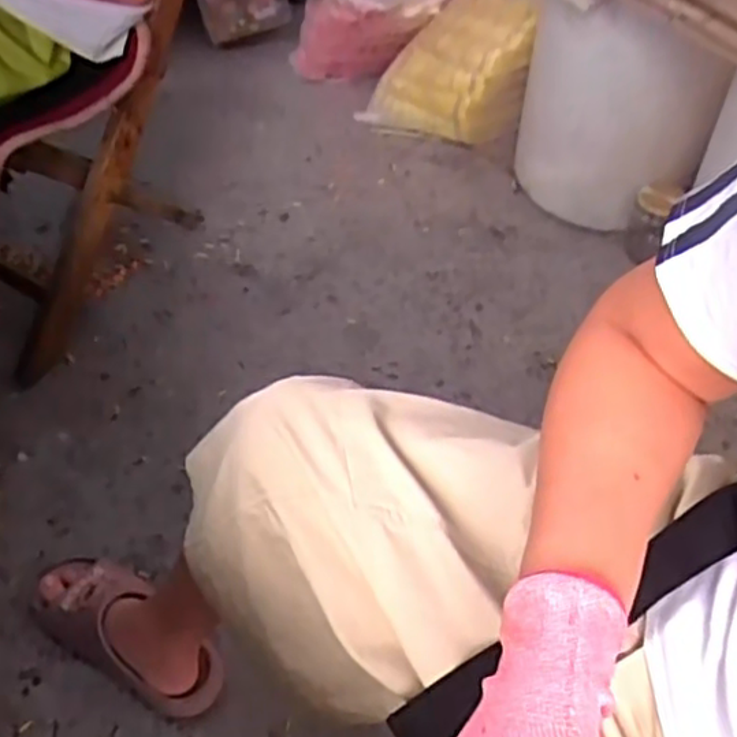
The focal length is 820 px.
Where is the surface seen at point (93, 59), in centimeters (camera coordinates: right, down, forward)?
(-34.0, -38.2, 100.9)

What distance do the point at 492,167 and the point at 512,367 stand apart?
1.468ft

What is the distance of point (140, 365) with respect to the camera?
1169 mm

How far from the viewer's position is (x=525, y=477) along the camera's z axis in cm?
55.2

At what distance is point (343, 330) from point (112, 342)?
0.344 metres

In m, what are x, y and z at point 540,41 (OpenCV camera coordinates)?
(0.277, -0.525, 1.305)

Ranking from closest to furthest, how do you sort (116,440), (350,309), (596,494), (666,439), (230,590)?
(596,494), (666,439), (230,590), (116,440), (350,309)

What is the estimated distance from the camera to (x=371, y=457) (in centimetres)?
57.6

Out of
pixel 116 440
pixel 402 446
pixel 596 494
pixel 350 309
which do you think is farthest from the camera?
pixel 350 309

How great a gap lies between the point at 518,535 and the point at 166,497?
627 millimetres

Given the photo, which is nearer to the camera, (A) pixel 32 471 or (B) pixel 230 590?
(B) pixel 230 590

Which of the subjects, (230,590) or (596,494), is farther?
(230,590)

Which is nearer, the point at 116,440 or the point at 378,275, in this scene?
the point at 116,440

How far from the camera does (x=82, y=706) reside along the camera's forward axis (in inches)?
35.08

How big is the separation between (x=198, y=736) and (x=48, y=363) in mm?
582

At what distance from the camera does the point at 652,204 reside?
132.3cm

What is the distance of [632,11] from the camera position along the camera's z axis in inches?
44.67

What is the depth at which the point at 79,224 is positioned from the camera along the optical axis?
1137 mm

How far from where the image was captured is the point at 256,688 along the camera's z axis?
35.41 inches

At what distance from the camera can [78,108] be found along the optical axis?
0.967 meters

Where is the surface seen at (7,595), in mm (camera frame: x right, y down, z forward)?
(-418, 263, 953)

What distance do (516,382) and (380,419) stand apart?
0.663m

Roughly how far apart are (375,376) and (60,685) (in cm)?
56.8
